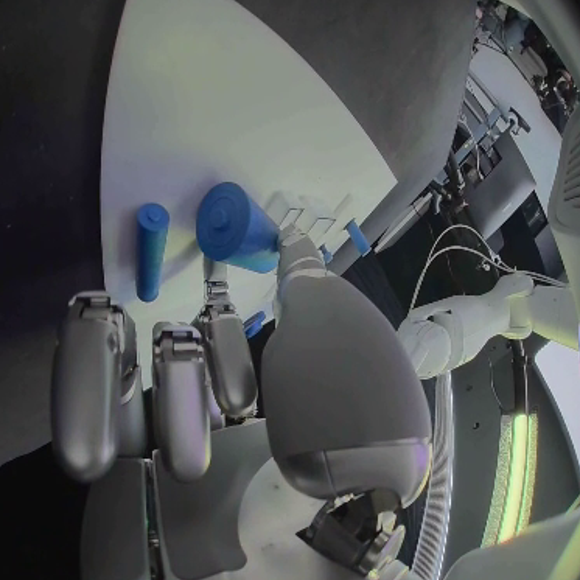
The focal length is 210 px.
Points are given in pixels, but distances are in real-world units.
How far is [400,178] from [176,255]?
0.37 m

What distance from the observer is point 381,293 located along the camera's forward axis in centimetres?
233.6

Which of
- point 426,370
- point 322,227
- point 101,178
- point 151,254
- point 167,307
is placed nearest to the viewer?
point 101,178

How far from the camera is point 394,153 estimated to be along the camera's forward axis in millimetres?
229

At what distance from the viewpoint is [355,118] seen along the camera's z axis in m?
0.13

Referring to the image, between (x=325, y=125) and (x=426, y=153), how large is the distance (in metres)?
0.34

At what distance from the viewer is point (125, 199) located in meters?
0.07

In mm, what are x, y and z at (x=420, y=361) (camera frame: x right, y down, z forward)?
(221, 92, 310)

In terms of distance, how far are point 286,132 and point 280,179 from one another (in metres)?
0.03

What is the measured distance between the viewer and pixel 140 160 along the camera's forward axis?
6.1 cm

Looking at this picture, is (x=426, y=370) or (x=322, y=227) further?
(x=426, y=370)

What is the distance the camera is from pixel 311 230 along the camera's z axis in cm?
17.5

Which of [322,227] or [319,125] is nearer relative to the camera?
[319,125]

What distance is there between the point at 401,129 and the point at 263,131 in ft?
0.62

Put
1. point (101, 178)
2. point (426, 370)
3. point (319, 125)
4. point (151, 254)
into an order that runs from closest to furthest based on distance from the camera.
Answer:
point (101, 178) < point (151, 254) < point (319, 125) < point (426, 370)

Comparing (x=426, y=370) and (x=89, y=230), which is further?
(x=426, y=370)

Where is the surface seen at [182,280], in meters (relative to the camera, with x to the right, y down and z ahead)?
(-0.079, -0.006, 0.141)

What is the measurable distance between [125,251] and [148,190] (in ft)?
0.10

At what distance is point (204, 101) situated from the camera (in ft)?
0.21

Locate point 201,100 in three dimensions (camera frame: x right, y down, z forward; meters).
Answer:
(-0.031, -0.058, 0.062)

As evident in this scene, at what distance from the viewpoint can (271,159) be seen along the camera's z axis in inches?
4.39

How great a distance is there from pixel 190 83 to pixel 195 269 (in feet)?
0.35

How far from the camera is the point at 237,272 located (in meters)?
0.20
